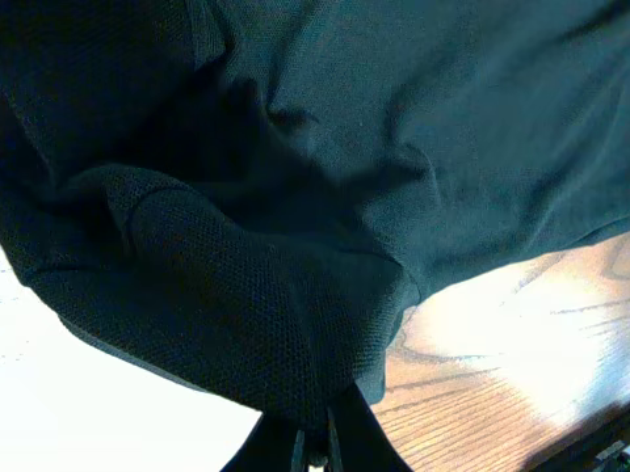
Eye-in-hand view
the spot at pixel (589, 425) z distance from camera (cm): 41
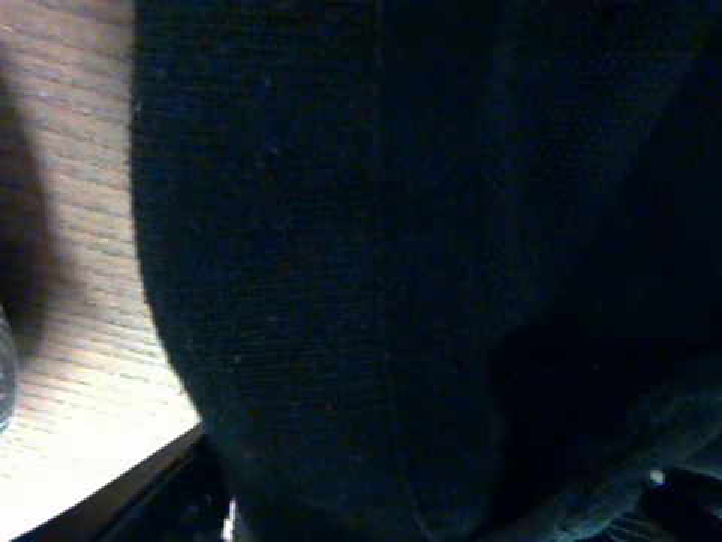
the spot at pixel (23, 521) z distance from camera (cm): 14
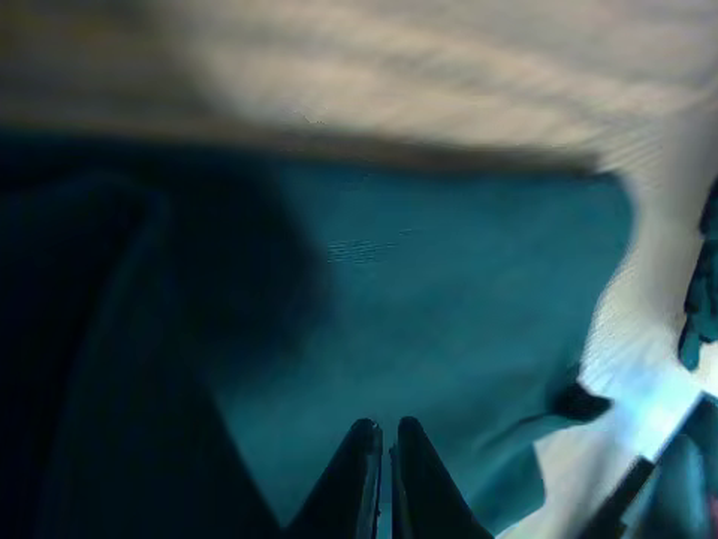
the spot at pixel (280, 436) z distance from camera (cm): 11
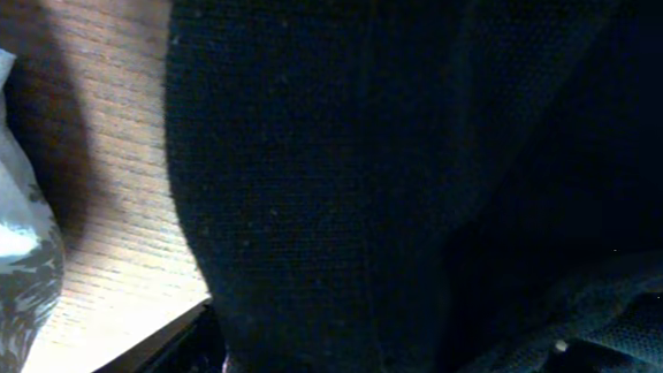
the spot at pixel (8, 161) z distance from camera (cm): 7
